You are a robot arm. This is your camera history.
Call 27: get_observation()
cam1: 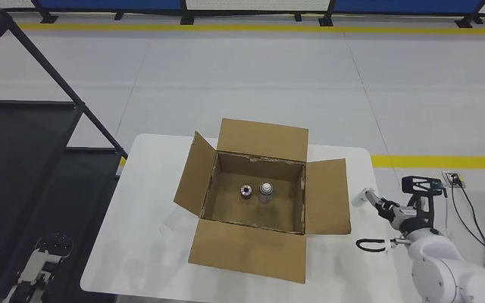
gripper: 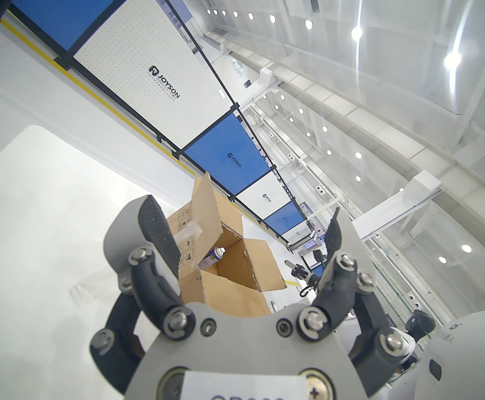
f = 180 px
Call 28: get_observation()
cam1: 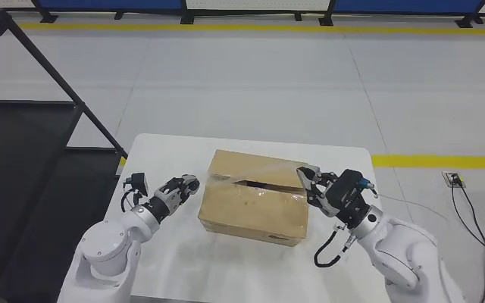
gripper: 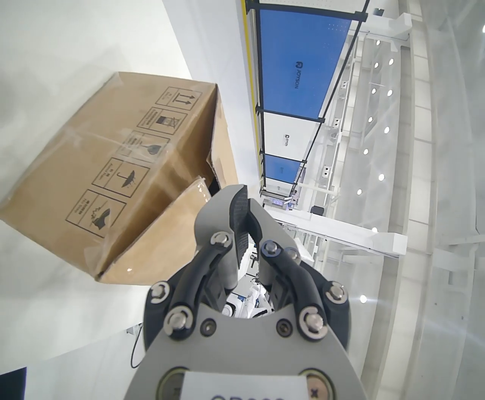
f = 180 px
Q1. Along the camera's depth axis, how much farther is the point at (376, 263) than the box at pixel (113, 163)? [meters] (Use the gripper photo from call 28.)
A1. 7.35 m

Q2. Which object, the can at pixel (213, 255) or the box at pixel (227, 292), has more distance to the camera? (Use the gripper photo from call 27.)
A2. the can

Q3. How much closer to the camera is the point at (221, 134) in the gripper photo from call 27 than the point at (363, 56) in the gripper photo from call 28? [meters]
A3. 5.69 m

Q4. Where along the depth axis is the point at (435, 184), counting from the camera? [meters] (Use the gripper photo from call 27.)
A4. 5.74 m

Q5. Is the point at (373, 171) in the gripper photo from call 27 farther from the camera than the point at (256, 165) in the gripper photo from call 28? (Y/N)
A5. Y

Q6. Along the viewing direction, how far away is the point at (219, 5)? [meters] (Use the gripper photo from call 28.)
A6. 1.32 m

